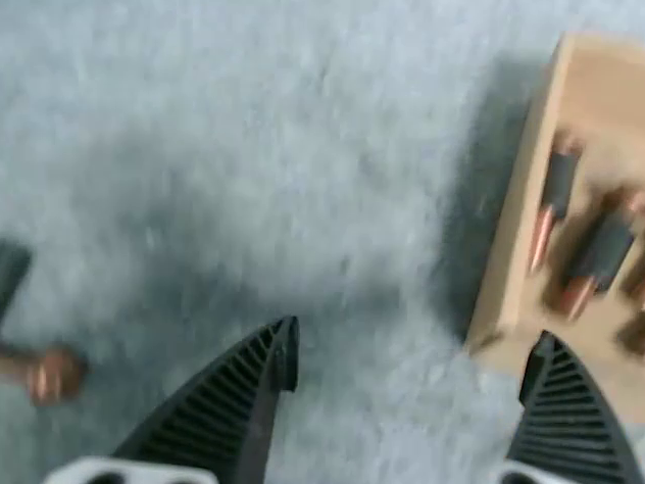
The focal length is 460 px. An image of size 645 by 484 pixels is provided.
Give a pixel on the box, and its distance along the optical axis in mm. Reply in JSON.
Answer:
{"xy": [514, 228], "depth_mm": 163}

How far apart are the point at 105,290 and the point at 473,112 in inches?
7.44

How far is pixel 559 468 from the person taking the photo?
7.5 cm

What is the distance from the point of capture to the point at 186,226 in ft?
0.653

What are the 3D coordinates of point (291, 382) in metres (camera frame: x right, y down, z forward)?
(-0.008, 0.037, 0.121)

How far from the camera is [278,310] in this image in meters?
0.182

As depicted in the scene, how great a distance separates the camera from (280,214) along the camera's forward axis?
0.202 m

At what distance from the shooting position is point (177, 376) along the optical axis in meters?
0.171

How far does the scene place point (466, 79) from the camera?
242 millimetres

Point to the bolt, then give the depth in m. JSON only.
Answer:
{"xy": [43, 372], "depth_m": 0.159}

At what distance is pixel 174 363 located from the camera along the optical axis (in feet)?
0.567

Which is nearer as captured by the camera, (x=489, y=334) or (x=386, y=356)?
(x=489, y=334)

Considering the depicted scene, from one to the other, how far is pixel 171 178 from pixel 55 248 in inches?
2.17

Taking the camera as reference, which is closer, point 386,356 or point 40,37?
point 386,356

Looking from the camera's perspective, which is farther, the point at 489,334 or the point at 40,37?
the point at 40,37

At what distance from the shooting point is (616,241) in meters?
0.184

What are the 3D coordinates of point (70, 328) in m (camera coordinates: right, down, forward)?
(-0.096, 0.033, 0.179)

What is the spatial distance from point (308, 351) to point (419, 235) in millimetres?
69

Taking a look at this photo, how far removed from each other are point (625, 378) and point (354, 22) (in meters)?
0.219
